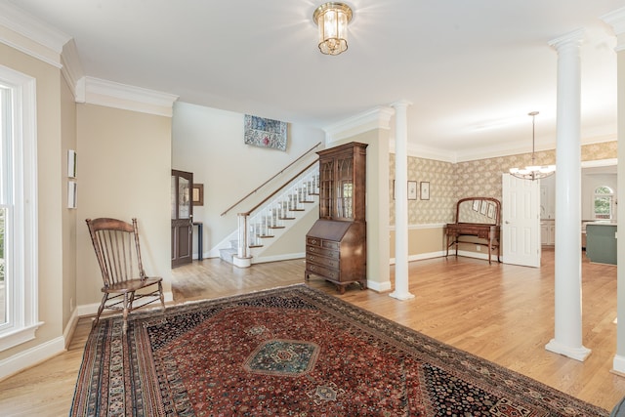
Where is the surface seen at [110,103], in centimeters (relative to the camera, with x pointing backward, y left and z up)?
(-344, 239, 125)

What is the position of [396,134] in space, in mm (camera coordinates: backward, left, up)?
(-4129, -1201, 1056)

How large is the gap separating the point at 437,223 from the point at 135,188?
660cm

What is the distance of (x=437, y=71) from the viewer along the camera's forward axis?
10.3ft

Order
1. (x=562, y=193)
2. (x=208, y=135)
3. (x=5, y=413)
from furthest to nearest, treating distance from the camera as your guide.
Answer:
(x=208, y=135), (x=562, y=193), (x=5, y=413)

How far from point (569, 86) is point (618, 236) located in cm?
129

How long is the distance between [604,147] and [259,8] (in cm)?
657

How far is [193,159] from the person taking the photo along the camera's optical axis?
6703mm

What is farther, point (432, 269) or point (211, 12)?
point (432, 269)

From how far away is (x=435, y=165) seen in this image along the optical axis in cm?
733

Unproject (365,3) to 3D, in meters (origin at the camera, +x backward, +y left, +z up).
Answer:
(-2.07, -0.38, 1.46)

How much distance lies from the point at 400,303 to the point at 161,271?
3.16 m

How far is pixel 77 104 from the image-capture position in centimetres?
328

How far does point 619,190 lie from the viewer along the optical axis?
2184 millimetres

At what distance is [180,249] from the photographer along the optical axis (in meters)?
6.09

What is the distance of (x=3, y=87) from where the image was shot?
2.19 m

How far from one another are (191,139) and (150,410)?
234 inches

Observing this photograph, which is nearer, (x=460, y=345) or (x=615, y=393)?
(x=615, y=393)

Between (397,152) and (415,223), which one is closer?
(397,152)

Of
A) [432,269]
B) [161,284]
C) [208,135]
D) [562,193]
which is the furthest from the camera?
[208,135]

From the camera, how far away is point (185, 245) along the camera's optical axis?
623 centimetres

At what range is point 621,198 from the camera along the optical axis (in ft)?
7.08

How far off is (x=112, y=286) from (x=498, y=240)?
7342 millimetres
